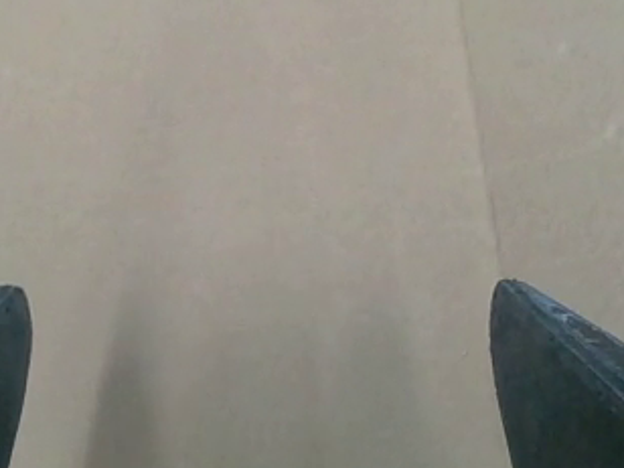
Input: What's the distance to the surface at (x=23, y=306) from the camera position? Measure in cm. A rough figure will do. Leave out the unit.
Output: 15
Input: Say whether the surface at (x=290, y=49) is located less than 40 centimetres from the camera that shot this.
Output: Yes.
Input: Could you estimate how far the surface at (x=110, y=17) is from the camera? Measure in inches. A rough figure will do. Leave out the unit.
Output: 10
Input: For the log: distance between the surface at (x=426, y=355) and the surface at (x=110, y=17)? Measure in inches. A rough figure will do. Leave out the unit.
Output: 5
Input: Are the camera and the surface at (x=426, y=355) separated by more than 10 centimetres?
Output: Yes.
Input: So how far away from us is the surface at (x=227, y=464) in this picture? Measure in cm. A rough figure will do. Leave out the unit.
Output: 19
